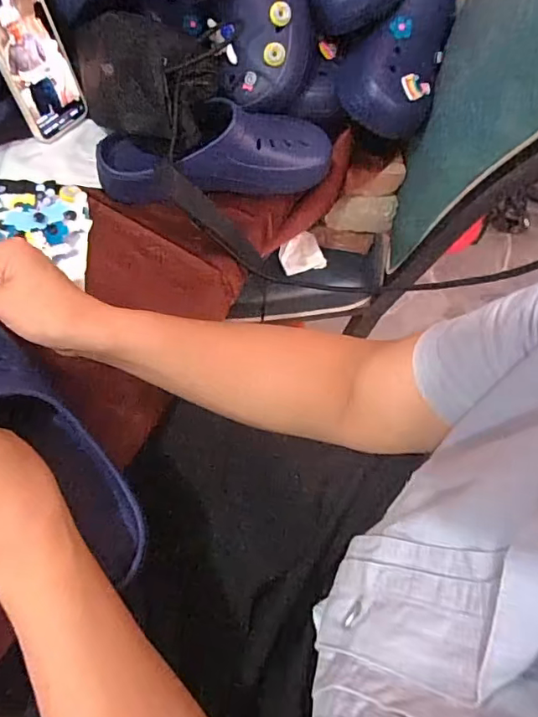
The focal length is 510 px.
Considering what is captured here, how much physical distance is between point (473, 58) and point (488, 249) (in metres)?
0.981

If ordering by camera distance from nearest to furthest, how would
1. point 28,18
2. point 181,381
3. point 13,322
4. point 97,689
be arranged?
point 97,689
point 13,322
point 181,381
point 28,18

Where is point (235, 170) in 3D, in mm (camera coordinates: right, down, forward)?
(-38, -205, 529)

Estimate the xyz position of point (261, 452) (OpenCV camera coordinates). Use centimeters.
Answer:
(-1.1, 8.3, 47.6)

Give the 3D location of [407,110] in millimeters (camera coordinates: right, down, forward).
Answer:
(159, -293, 591)

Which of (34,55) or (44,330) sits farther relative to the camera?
(34,55)

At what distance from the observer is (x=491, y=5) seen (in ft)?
1.825

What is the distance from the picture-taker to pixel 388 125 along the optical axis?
610 millimetres

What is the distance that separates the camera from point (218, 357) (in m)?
0.405

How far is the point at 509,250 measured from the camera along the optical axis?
1484 millimetres

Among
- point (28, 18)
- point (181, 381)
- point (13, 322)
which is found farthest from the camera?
point (28, 18)

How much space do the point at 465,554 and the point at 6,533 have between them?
0.811 feet

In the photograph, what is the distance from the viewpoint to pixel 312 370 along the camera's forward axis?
1.378 ft

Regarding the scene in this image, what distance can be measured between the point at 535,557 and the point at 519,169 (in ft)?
1.472

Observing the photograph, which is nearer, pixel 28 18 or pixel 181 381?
pixel 181 381

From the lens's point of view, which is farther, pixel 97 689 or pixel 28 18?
pixel 28 18

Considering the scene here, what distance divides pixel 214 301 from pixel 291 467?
17.3 centimetres

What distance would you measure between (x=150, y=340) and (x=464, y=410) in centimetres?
21.9

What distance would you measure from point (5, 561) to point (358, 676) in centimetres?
19.8

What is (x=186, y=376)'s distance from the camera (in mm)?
398

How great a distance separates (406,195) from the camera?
27.21 inches

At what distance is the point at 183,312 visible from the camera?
0.498 meters

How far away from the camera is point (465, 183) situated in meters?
0.584
